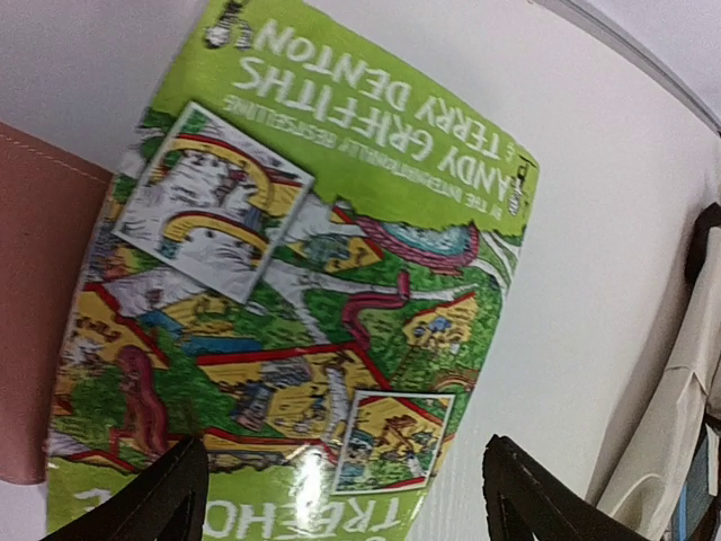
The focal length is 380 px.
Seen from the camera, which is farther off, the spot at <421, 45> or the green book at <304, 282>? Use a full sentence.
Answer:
When the spot at <421, 45> and the green book at <304, 282> are compared by camera distance, the farther is the spot at <421, 45>.
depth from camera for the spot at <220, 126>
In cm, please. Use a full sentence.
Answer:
The estimated depth of the spot at <220, 126> from the camera is 9 centimetres.
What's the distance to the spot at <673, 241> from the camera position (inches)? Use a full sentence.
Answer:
From the viewpoint of this photo, the spot at <673, 241> is 9 inches away.
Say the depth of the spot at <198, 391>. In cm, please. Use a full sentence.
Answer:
Along the camera's viewing axis, the spot at <198, 391> is 9 centimetres out.
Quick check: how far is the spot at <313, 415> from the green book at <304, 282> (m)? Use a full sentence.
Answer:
As the crow flies, the spot at <313, 415> to the green book at <304, 282> is 0.04 metres.
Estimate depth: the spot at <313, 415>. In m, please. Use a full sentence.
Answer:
In this image, the depth of the spot at <313, 415> is roughly 0.11 metres.
